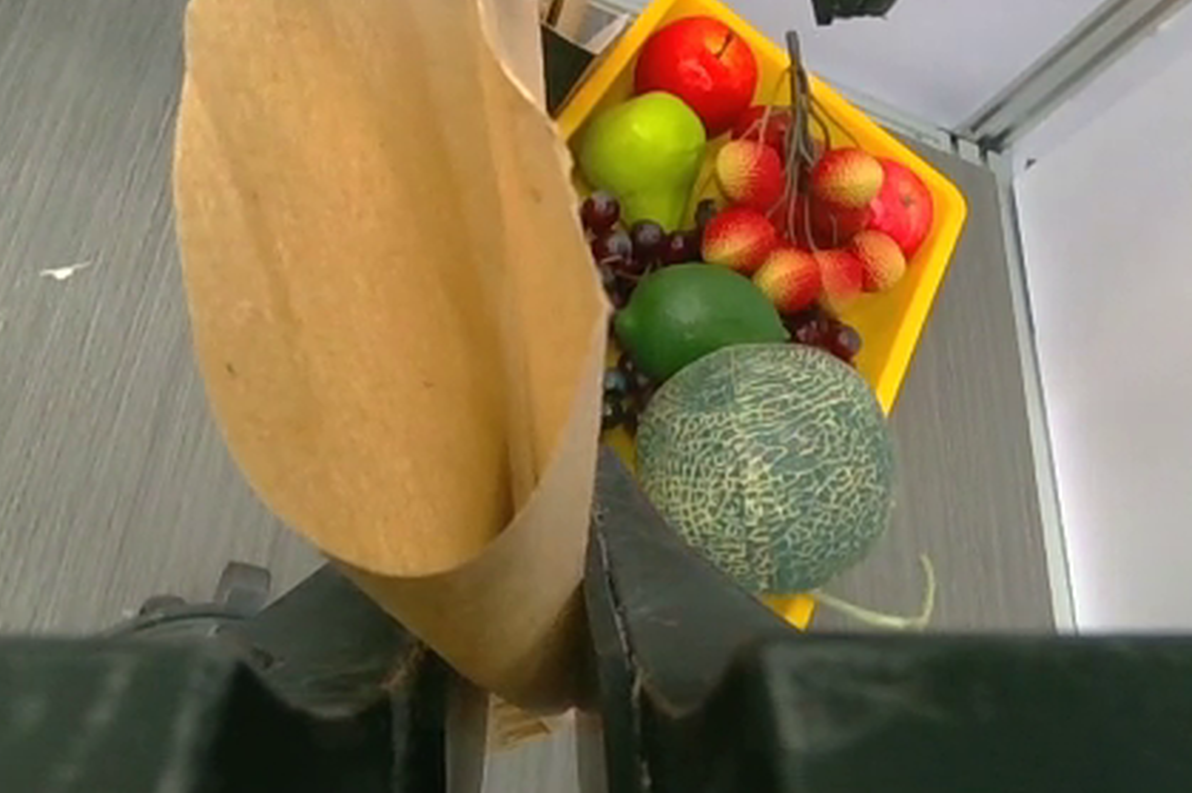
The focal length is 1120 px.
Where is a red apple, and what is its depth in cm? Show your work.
Position in the image: (701, 69)
Edges: (650, 38), (752, 99)
Size in the image = √((752 - 650)² + (99 - 38)²) = 119 px
Physical size ≈ 7.4 cm
Depth = focal length × physical size / size in the image = 1120 × 7.4 / 119 = 69.6 cm
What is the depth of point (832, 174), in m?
0.625
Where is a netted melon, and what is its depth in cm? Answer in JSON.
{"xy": [763, 464], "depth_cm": 46.8}
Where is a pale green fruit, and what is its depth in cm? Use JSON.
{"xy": [641, 157], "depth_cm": 63.8}
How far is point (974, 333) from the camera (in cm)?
77.7
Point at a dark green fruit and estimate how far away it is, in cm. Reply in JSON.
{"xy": [695, 319], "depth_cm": 55.8}
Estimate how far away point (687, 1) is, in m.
0.713
